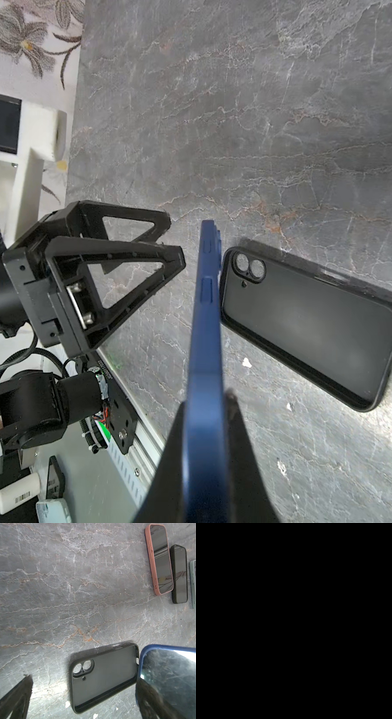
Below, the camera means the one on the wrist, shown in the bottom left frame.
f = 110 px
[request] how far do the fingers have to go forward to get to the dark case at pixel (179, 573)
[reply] 26.2 cm
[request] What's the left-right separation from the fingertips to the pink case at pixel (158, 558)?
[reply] right by 17.9 cm
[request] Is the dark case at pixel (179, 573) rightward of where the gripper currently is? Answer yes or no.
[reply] yes
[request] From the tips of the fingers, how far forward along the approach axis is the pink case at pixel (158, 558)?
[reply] 22.7 cm
